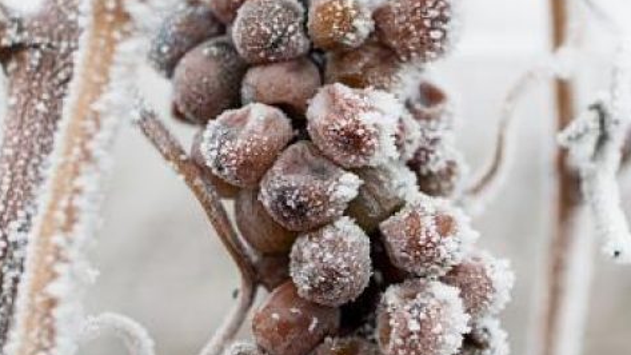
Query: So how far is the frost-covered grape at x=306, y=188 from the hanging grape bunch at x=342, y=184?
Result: 0.006 m
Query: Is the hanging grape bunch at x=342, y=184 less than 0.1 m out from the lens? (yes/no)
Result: no
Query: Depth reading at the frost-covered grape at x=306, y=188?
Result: 0.176 m
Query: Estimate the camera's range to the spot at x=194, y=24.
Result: 0.197 m
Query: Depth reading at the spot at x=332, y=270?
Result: 0.176 m
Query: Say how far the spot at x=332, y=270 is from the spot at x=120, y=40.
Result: 0.045 m
